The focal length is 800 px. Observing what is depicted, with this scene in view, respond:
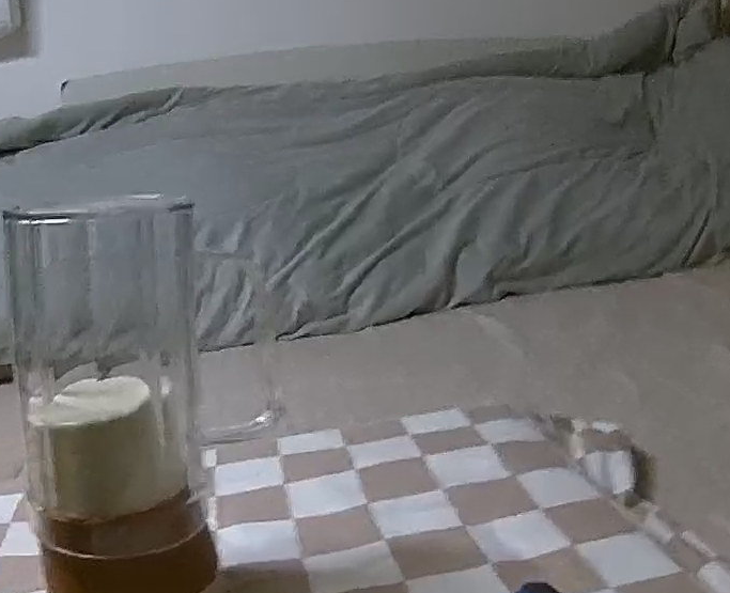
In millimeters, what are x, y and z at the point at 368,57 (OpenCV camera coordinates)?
(14, -440, 1425)

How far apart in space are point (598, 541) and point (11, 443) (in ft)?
2.103

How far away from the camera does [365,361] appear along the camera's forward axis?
0.927m

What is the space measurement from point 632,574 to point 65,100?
130.2cm

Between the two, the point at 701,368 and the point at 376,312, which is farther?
the point at 376,312

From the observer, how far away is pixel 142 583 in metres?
0.285

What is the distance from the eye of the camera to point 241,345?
1.058 metres

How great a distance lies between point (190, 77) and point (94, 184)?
0.346 m

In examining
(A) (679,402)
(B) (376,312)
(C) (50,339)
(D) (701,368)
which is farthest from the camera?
(B) (376,312)

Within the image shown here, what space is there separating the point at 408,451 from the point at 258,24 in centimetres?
112.4

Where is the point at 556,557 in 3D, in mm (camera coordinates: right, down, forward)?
(88, 114, 339)

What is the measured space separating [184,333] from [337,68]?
1.205 meters

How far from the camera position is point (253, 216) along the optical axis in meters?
1.097

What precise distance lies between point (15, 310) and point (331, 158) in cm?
95.3

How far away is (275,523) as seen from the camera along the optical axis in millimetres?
396

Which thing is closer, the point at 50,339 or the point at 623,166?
the point at 50,339

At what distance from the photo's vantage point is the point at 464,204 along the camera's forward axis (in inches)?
45.74

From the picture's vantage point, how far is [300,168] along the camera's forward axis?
1.183 m

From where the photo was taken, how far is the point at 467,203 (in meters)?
1.164

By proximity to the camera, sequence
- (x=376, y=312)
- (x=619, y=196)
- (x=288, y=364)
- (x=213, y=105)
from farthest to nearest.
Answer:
(x=213, y=105) → (x=619, y=196) → (x=376, y=312) → (x=288, y=364)

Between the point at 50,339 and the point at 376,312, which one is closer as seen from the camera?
the point at 50,339

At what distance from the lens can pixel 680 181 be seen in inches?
47.30

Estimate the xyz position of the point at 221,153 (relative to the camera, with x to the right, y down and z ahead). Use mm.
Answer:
(-211, -219, 1183)
